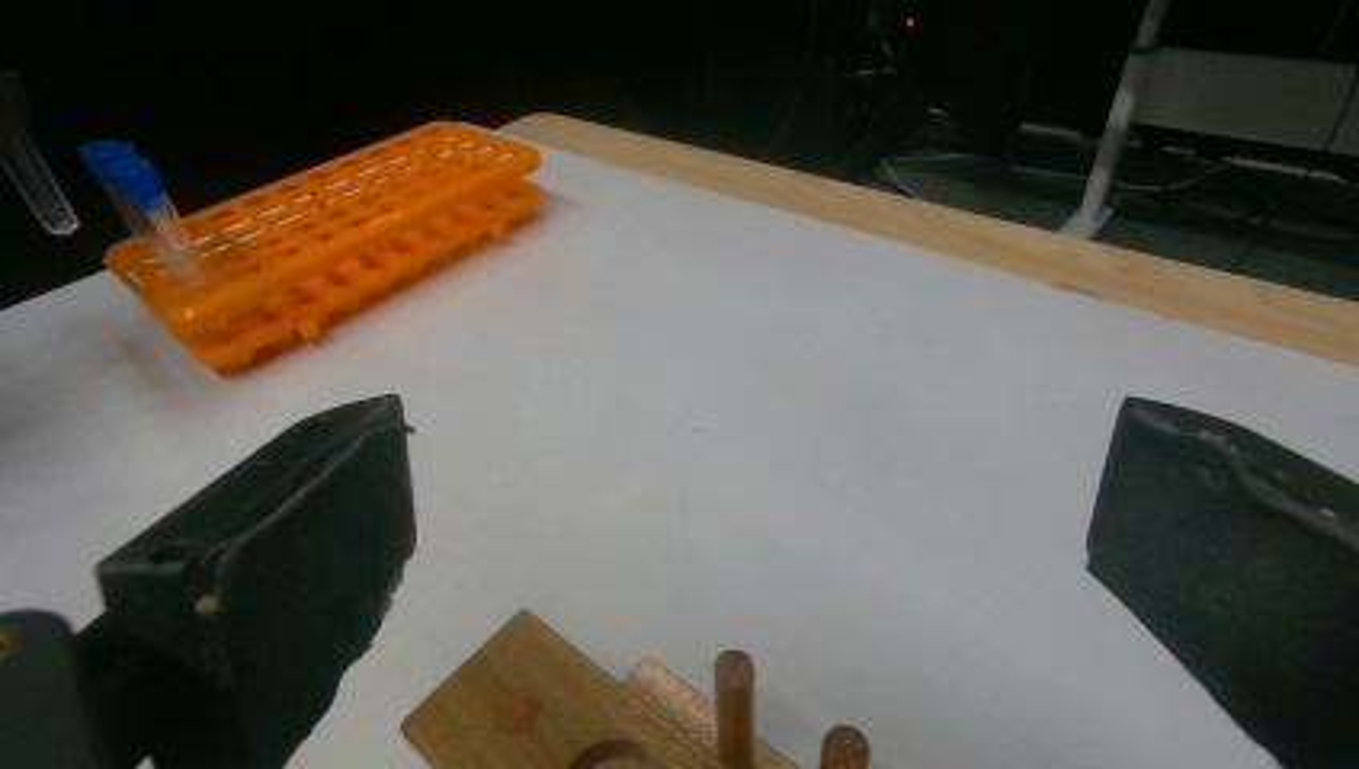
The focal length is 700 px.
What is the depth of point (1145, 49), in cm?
135.6
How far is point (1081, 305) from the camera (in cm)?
36.9
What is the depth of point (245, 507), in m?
0.06
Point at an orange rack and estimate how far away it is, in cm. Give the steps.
Position in the image: (328, 238)
Edge pixels: (156, 315), (532, 169)
Span in the image = sqrt((532 - 156)^2 + (315 - 169)^2) = 403 px
Physical span: about 22.9 cm
Distance = focal length * physical span / span in the image = 700 * 22.9 / 403 = 39.8 cm
